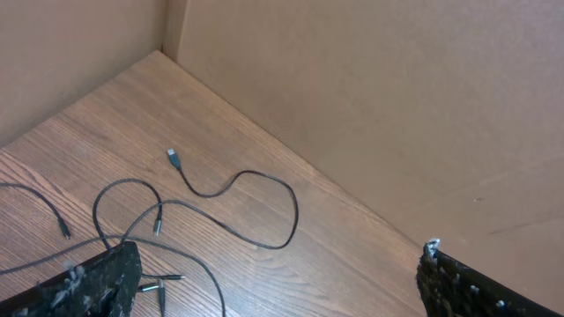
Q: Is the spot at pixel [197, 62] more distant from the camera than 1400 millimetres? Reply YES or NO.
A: NO
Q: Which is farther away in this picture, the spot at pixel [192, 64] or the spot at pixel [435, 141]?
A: the spot at pixel [192, 64]
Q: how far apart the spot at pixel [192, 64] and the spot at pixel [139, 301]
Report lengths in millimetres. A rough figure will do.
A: ~518 millimetres
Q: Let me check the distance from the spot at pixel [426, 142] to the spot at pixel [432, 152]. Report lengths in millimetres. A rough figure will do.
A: ~27 millimetres
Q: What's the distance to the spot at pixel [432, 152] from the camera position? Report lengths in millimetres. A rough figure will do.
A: ~552 millimetres
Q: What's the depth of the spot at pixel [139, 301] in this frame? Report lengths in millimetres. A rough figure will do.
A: ~470 millimetres
